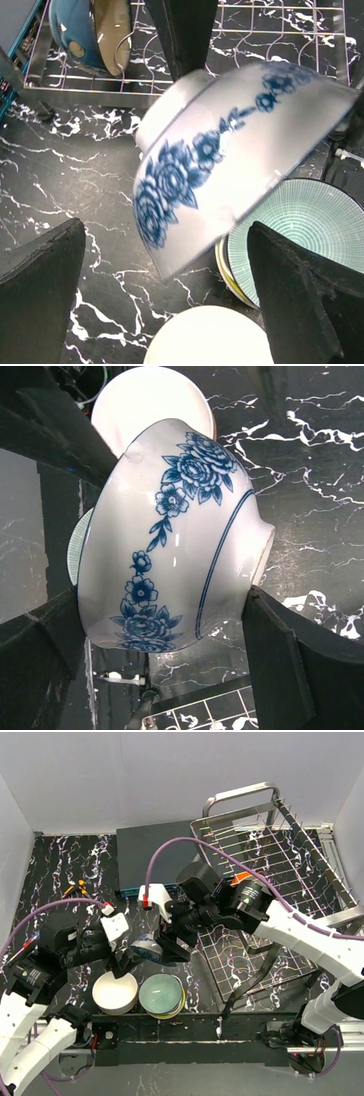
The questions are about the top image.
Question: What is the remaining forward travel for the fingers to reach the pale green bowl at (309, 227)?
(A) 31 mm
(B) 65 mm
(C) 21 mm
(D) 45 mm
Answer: B

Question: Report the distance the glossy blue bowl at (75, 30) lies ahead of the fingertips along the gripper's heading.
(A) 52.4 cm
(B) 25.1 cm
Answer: B

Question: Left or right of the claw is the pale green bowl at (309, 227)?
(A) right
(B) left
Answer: A

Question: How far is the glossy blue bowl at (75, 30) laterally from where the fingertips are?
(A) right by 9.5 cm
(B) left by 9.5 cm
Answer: B

